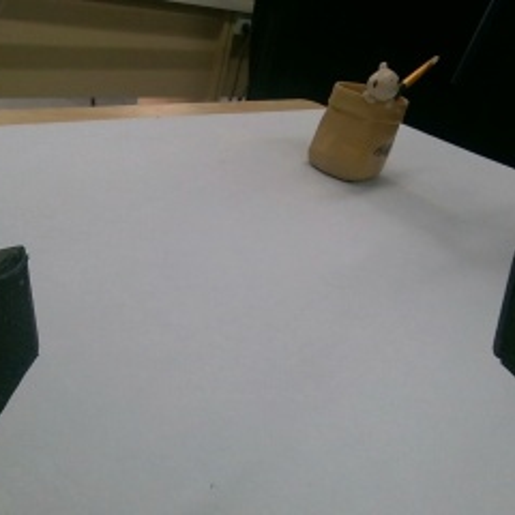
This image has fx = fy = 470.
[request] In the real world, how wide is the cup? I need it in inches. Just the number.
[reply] 2.8
